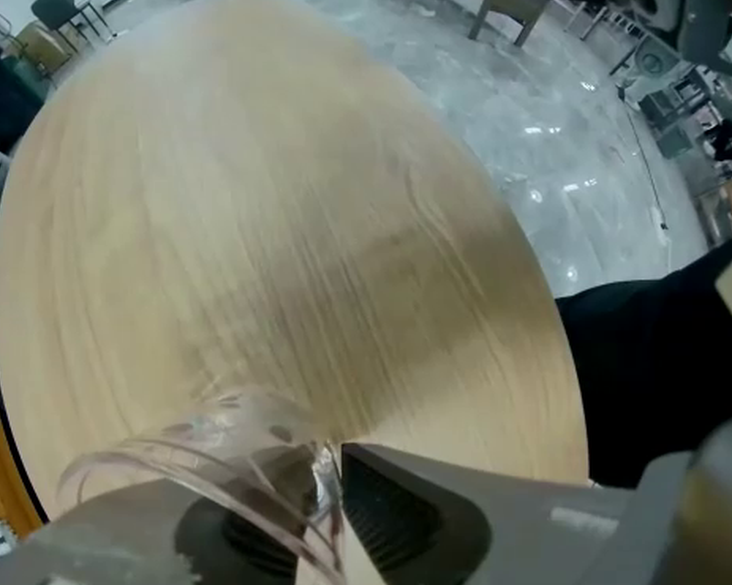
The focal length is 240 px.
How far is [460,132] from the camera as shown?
0.759m

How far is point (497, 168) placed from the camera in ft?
2.460

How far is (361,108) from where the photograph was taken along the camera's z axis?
0.162 meters

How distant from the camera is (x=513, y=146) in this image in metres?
0.788

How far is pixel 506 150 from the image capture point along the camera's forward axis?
0.776 meters

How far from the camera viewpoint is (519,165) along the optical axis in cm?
77.2

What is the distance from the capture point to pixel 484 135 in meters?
0.775

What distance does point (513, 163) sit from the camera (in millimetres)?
768
